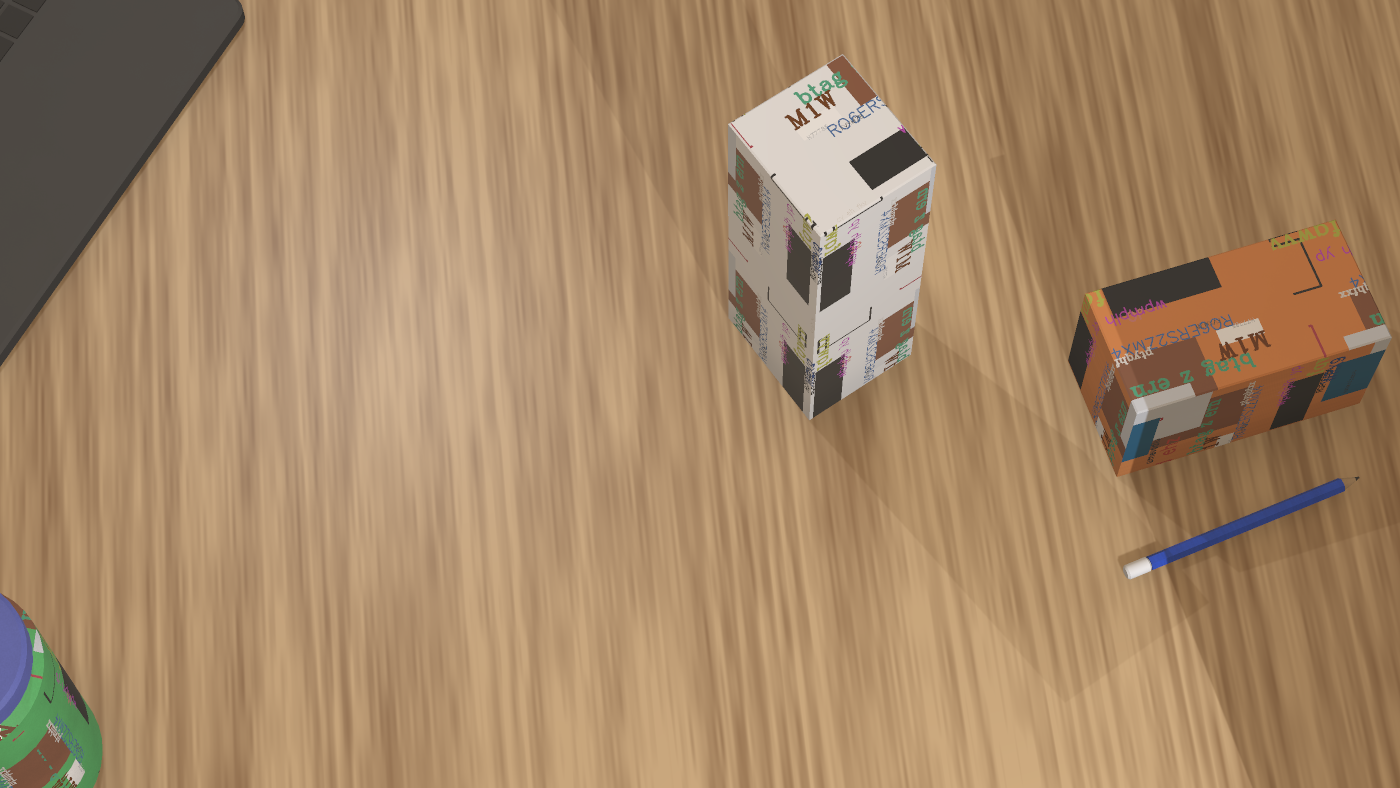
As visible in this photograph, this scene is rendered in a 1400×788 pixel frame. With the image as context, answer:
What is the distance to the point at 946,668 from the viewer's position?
134.1 centimetres

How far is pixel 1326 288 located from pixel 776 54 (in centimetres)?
33.1

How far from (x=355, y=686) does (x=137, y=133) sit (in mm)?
332

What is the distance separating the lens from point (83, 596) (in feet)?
4.468

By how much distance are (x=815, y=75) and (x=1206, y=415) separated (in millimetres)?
265

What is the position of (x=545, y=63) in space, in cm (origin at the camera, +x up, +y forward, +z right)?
(17.9, 149.0, -8.4)

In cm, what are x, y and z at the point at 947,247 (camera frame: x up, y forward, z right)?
(7.7, 143.9, 12.9)

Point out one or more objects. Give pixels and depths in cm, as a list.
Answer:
- box (1227, 347): 132.7 cm

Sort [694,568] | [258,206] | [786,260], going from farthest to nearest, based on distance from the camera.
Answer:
[258,206] > [694,568] > [786,260]

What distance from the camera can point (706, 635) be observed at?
135.0 centimetres

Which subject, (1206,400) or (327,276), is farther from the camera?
(327,276)

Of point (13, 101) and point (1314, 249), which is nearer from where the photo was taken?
point (1314, 249)

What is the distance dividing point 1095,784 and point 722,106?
41.7 cm

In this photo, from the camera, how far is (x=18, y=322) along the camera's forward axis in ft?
4.638

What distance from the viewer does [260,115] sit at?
4.848 ft

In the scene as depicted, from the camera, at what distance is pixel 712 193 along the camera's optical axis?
1.455m

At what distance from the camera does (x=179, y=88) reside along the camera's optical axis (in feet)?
4.828

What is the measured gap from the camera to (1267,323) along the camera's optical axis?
4.371 ft
